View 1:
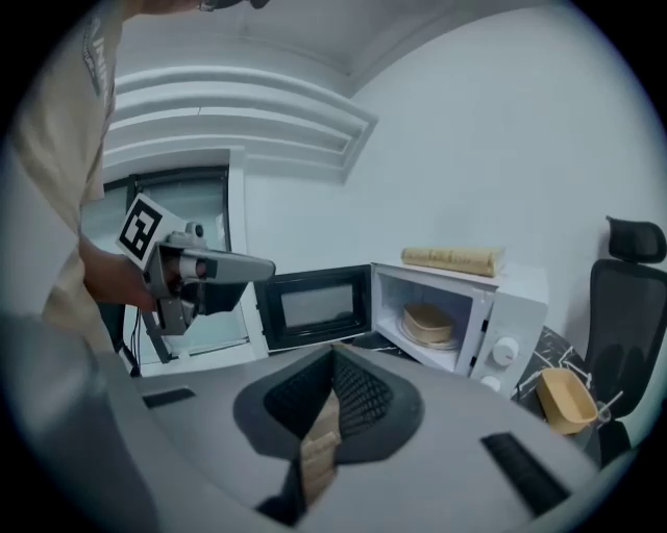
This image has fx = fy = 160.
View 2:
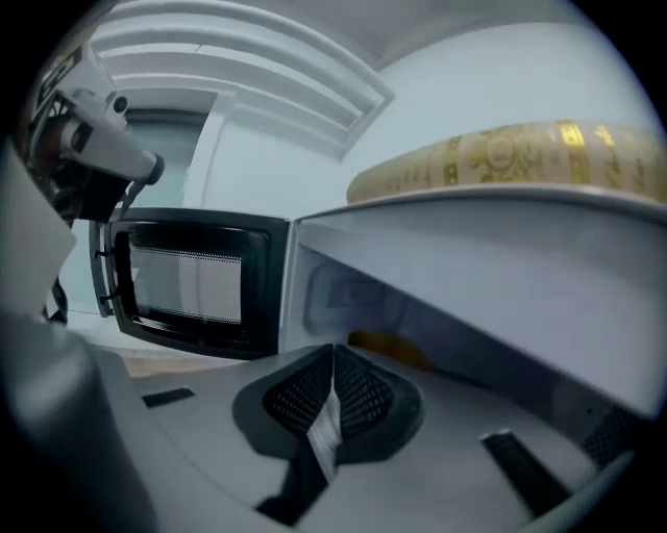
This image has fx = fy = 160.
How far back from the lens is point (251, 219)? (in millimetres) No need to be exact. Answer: 183 millimetres
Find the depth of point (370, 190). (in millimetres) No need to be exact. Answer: 93 millimetres
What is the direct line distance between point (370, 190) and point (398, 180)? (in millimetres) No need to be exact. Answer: 23 millimetres
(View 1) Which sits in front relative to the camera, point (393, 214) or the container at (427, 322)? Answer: the container at (427, 322)
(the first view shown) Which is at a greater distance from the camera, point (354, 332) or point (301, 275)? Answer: point (354, 332)
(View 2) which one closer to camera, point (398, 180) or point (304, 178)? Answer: point (398, 180)
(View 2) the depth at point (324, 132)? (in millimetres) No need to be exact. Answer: 1078 millimetres
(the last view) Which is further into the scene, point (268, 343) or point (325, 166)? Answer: point (325, 166)
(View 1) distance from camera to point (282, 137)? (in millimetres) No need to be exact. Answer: 1105 millimetres
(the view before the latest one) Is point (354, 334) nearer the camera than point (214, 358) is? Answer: yes
